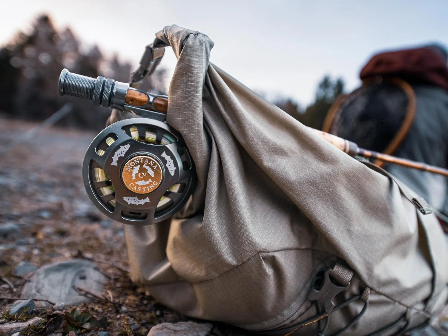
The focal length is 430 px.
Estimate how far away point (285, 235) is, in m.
0.39
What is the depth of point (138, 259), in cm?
45.1
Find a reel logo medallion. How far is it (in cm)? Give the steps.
Position in the image: (142, 174)
Opposite edges: (121, 177), (162, 171)
Apparent span = √((162 - 121)² + (177 - 171)²) = 41 px
Real span ≈ 3.6 cm
Distance from the camera = focal length · real span / apparent span = 430 · 3.6 / 41 = 37.8 cm
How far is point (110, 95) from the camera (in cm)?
39.4
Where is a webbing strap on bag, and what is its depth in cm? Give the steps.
Position in the image: (403, 190)
Opposite edges: (360, 160), (432, 212)
Apparent span = √((432 - 360)² + (212 - 160)²) = 89 px
Real span ≈ 8.9 cm
Distance from the camera = focal length · real span / apparent span = 430 · 8.9 / 89 = 43.0 cm
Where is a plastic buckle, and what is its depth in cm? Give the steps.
Position in the image: (326, 292)
Opposite edges: (318, 306), (331, 269)
Apparent span = √((331 - 318)² + (306 - 269)²) = 39 px
Real span ≈ 3.5 cm
Distance from the camera = focal length · real span / apparent span = 430 · 3.5 / 39 = 38.6 cm
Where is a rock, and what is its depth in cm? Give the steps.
Position in the image: (65, 282)
Opposite edges: (23, 287), (104, 277)
Apparent span = √((104 - 23)² + (287 - 277)²) = 82 px
Real span ≈ 9.2 cm
Distance from the camera = focal length · real span / apparent span = 430 · 9.2 / 82 = 48.2 cm
